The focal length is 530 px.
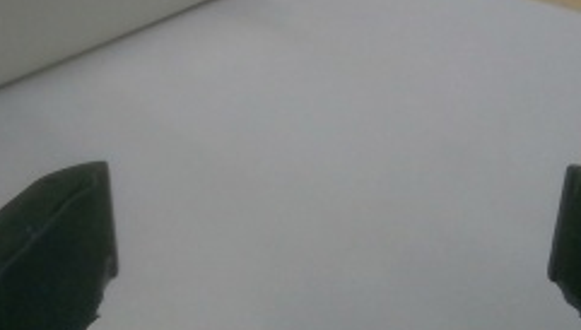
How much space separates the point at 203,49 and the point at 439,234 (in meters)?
0.221

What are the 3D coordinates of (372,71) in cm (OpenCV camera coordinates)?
(5.3, -6.1, 33.7)

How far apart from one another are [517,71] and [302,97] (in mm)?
134

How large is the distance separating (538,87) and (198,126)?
0.202 metres

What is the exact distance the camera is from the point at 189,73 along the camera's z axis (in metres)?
0.351

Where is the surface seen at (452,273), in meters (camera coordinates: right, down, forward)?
(0.067, 0.045, 0.219)

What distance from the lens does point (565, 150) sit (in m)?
0.268

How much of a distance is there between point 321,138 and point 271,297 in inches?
4.07

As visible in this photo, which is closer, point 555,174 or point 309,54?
point 555,174

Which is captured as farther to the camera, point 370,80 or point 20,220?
point 370,80

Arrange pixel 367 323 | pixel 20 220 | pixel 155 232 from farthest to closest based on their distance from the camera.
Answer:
1. pixel 155 232
2. pixel 367 323
3. pixel 20 220

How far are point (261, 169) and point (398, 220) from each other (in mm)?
76

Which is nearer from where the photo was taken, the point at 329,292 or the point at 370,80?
the point at 329,292

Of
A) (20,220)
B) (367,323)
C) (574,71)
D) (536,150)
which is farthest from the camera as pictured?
(574,71)

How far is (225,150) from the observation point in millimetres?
288

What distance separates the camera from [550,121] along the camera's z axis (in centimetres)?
28.7

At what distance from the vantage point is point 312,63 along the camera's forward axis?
0.349 m

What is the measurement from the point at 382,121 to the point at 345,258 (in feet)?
0.322

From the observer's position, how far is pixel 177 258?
23.5 centimetres

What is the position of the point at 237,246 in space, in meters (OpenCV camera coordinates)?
(-0.024, 0.037, 0.237)

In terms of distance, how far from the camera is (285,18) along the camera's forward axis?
40.1 centimetres

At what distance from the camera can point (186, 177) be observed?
0.274 meters

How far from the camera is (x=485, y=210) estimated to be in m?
0.243
